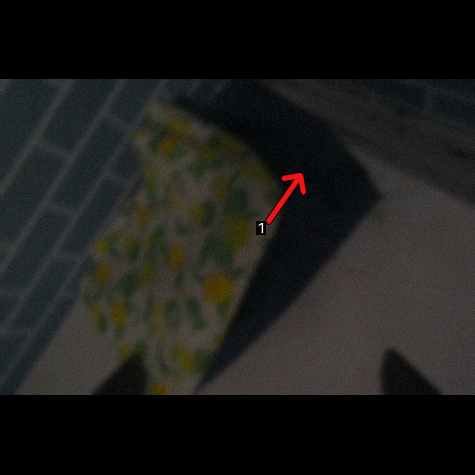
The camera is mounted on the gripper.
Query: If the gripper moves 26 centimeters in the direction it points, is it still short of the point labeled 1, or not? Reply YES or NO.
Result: NO.
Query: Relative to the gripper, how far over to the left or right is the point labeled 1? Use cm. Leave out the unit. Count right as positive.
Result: 3.7
